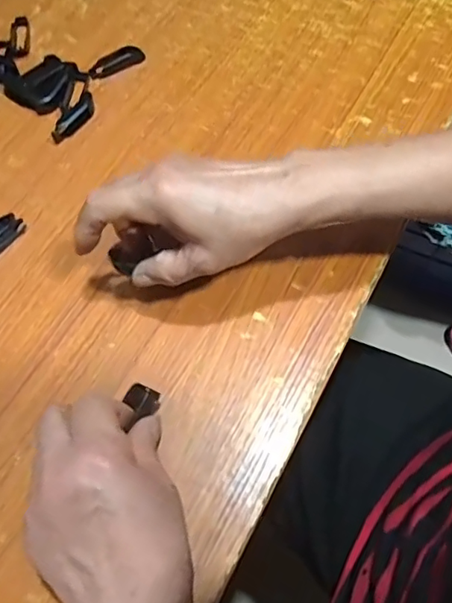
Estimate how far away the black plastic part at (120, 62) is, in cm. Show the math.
Endpoints: (88, 73), (142, 50)
Physical span ≈ 5.8 cm
Apparent span = sqrt((142 - 88)^2 + (73 - 50)^2) = 59 px
Focal length ≈ 530 px
Distance = focal length * physical span / apparent span = 530 * 5.8 / 59 = 52.1 cm
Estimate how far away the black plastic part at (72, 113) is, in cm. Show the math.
Endpoints: (93, 98), (53, 140)
Physical span ≈ 5.3 cm
Apparent span = sqrt((93 - 53)^2 + (140 - 98)^2) = 58 px
Distance = focal length * physical span / apparent span = 530 * 5.3 / 58 = 48.4 cm
